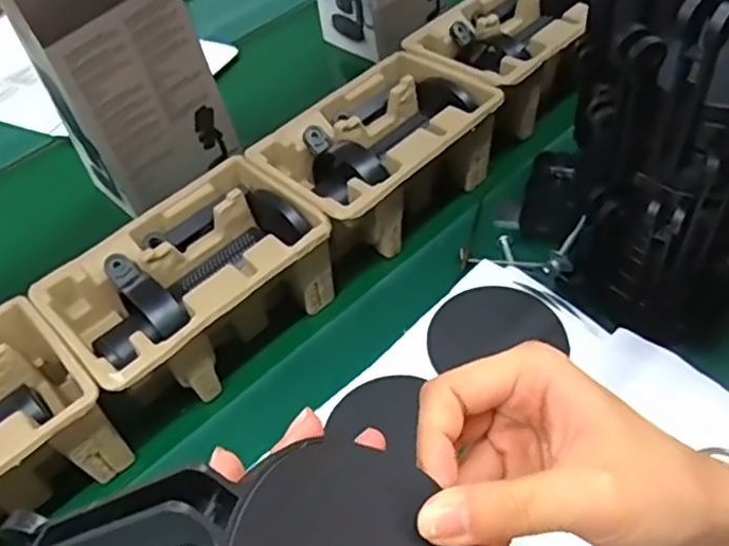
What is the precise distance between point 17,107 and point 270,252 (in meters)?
0.592

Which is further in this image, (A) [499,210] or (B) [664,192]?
(A) [499,210]

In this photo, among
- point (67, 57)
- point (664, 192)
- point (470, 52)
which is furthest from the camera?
point (470, 52)

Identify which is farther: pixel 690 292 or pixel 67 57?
pixel 67 57

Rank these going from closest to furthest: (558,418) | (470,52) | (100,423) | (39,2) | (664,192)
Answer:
(558,418) < (664,192) < (100,423) < (39,2) < (470,52)

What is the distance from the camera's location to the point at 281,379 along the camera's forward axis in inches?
24.40

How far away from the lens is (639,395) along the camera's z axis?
44.2 centimetres

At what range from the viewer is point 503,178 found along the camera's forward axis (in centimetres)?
68.4

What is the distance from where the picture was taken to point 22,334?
0.547m

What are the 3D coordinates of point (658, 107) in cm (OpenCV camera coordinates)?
(17.7, -10.0, 39.3)

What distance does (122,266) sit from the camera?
558 millimetres

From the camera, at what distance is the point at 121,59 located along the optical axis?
0.612m

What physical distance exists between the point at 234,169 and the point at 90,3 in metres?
0.259

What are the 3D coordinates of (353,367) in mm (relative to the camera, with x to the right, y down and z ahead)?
(-11, 92, 636)

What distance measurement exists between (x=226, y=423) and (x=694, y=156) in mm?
437

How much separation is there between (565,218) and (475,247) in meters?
0.090

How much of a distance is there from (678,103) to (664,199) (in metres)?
0.076

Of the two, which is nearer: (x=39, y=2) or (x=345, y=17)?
(x=39, y=2)

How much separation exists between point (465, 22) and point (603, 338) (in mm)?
433

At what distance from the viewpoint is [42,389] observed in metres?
0.533

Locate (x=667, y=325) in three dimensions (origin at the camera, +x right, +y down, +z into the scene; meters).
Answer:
(0.244, 0.042, 0.528)

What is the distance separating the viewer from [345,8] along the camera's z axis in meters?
0.859

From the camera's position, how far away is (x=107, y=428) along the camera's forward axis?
505 millimetres
